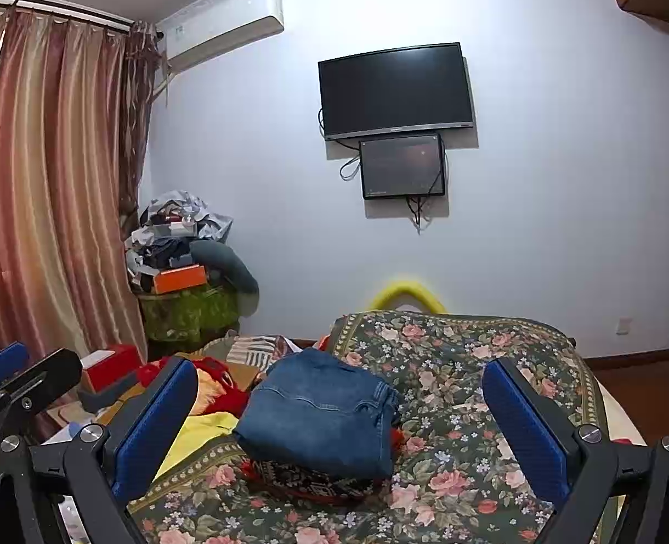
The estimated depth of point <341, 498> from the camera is 428 mm.
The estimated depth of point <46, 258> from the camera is 1199 mm.
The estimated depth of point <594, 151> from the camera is 1172 mm.
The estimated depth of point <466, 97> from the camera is 1266 mm.
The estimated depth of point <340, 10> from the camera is 1368 mm.
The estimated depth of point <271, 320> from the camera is 1898 mm.
